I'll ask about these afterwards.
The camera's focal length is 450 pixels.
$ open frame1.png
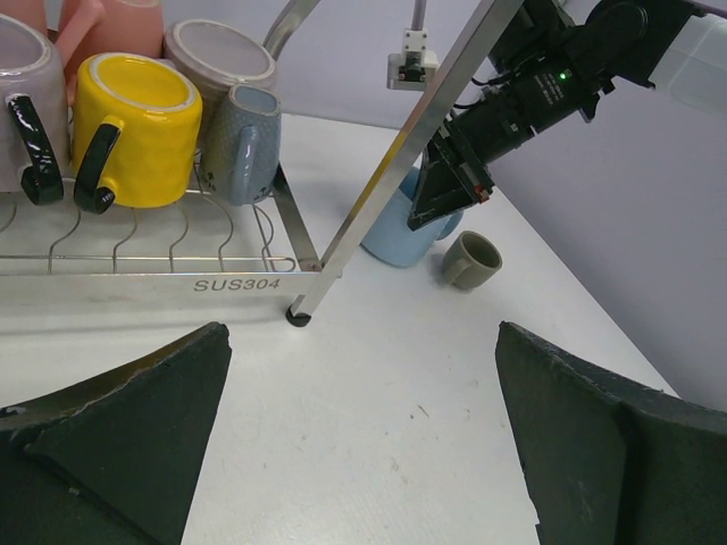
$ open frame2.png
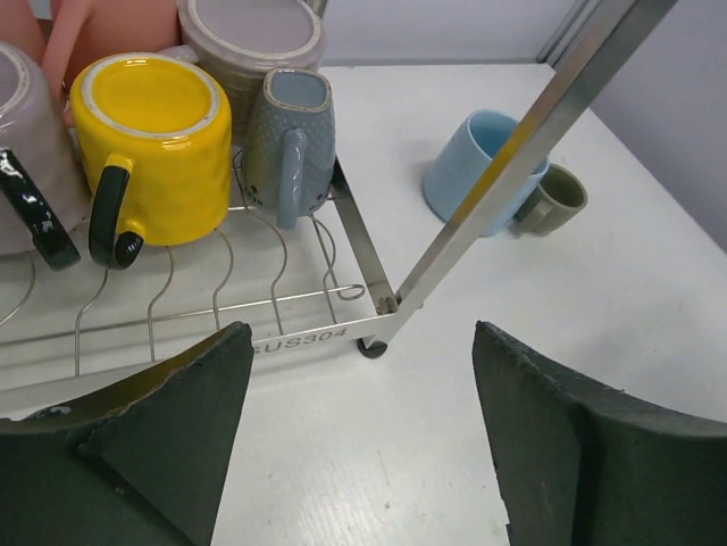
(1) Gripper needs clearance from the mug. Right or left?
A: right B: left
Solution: A: right
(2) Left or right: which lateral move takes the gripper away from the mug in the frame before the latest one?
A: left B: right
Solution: B: right
